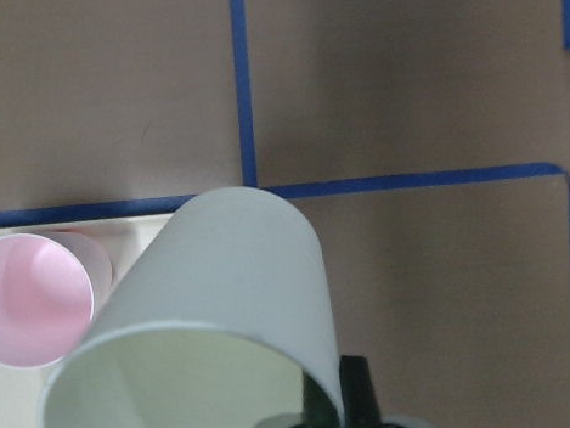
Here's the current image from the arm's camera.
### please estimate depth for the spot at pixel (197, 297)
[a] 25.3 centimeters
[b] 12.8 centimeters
[b] 12.8 centimeters

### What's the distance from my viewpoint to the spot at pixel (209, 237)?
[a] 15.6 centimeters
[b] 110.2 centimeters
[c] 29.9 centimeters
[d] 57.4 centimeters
[a] 15.6 centimeters

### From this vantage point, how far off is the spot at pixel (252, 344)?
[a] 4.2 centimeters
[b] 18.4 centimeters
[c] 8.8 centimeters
[b] 18.4 centimeters

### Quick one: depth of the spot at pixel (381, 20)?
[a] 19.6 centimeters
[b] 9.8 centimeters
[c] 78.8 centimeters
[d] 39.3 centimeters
[d] 39.3 centimeters

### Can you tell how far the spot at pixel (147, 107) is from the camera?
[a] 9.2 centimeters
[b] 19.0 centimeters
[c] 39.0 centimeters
[c] 39.0 centimeters

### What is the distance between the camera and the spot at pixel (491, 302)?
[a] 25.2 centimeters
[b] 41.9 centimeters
[b] 41.9 centimeters

